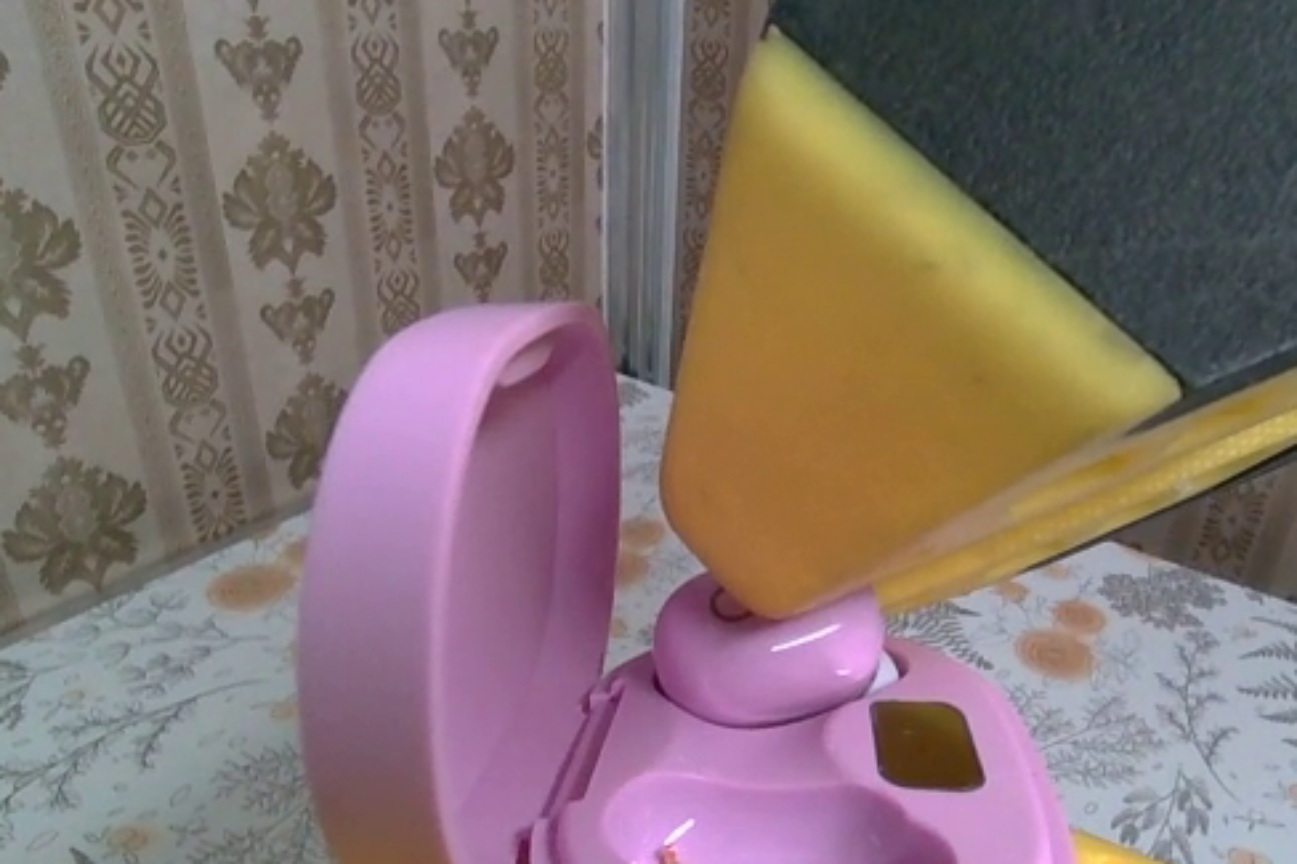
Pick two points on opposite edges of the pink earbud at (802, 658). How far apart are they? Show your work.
Physical span: about 2.0 cm
Opposite edges: (655, 644), (883, 667)
Span in pixels = sqrt((883 - 655)^2 + (667 - 644)^2) = 229 px
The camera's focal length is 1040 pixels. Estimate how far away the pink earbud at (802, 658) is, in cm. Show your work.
Distance from the camera = focal length * physical span / span in pixels = 1040 * 2.0 / 229 = 9.1 cm
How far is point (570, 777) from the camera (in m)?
0.081
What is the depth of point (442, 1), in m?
0.602
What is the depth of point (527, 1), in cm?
65.7
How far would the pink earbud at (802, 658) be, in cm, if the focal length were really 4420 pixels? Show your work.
Distance from the camera = focal length * physical span / span in pixels = 4420 * 2.0 / 229 = 38.6 cm
